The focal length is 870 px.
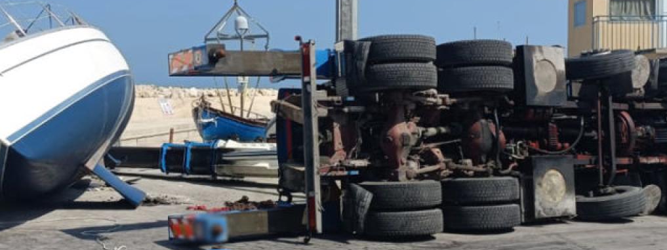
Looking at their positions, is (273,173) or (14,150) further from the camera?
(273,173)

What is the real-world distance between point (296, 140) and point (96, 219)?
3289mm

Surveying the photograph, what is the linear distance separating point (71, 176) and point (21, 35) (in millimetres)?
2460

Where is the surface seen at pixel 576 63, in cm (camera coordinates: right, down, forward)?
(334, -84, 1210)

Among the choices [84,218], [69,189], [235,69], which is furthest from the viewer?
[69,189]

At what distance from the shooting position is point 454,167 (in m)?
11.0

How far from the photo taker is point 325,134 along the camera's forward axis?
1039 cm

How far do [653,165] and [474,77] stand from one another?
13.2 feet

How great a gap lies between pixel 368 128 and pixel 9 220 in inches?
208

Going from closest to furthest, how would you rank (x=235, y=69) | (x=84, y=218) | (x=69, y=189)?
1. (x=235, y=69)
2. (x=84, y=218)
3. (x=69, y=189)

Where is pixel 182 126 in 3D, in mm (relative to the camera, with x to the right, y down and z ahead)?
(-7467, 96, 42739)

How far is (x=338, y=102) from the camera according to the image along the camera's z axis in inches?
407

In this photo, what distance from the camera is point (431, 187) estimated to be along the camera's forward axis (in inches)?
401

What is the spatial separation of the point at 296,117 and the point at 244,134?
14233mm

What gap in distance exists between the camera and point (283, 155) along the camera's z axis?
11.1 m

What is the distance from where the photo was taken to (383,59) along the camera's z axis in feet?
33.5

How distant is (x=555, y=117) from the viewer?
12348 millimetres

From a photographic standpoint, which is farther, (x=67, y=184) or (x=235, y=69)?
(x=67, y=184)

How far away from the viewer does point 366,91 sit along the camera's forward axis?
10381mm

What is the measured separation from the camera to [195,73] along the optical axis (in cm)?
1035

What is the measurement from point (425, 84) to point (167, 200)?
559 cm

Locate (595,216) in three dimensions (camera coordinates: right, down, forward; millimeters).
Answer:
(3524, 1234, 11983)
